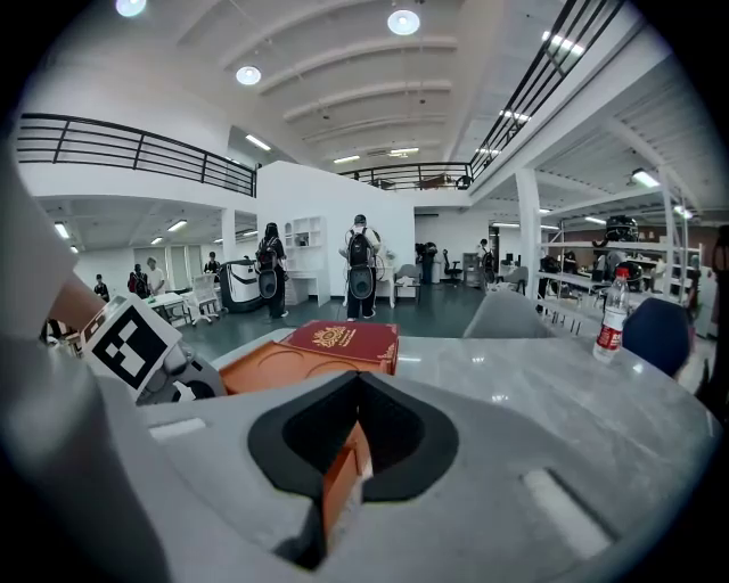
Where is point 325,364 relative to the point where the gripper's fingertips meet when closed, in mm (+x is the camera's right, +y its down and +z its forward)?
(-52, 75, 158)

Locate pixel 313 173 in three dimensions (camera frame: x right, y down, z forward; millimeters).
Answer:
(-1078, -2566, 3409)

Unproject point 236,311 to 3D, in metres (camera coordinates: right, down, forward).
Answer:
(-2.525, 0.497, 3.010)

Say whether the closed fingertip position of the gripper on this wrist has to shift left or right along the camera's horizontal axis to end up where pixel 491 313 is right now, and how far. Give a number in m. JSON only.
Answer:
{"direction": "right", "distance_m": 0.614}

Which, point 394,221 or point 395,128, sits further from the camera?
point 395,128

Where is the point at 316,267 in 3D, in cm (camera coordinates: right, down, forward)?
(-101.3, -44.4, 374.8)

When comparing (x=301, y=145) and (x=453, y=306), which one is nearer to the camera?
(x=453, y=306)

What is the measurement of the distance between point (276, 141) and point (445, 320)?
7.19 metres

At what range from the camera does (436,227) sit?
522.3cm

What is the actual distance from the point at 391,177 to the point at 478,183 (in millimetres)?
2650

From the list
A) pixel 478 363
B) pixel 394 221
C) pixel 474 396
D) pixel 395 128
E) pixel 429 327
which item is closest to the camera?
pixel 474 396

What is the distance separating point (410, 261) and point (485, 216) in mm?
3947

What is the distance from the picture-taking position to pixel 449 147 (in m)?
5.11

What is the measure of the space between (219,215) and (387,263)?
4746 mm

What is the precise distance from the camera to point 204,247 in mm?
6126

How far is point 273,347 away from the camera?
317 mm

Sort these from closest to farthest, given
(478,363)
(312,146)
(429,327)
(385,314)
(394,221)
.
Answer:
(478,363), (429,327), (385,314), (394,221), (312,146)

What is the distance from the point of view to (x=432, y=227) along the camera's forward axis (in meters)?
5.24

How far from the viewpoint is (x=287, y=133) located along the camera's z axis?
4785 mm

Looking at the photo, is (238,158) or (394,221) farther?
(238,158)

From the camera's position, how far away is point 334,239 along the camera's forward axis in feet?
11.84

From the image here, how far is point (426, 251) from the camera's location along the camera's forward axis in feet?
15.68

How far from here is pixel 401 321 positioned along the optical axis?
8.316ft

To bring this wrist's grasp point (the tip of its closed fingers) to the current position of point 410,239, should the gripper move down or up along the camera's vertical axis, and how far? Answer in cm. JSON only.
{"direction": "up", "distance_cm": 99.5}

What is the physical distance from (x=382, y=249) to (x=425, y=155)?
21.855 ft

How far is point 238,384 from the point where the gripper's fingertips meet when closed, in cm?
23.1

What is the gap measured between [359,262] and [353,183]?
1956 mm
